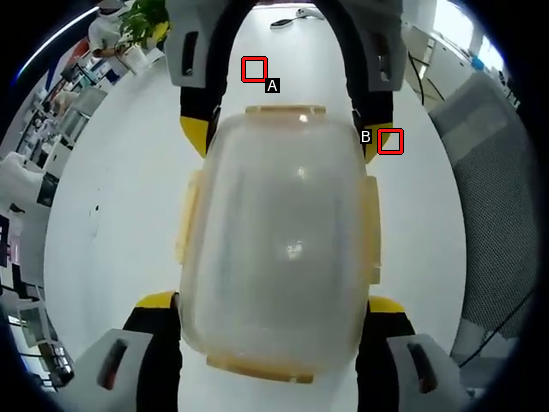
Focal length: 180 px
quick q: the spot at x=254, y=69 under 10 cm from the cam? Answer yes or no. No
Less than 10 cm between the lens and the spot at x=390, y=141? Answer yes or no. No
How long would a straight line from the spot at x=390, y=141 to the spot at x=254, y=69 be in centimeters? 27.1
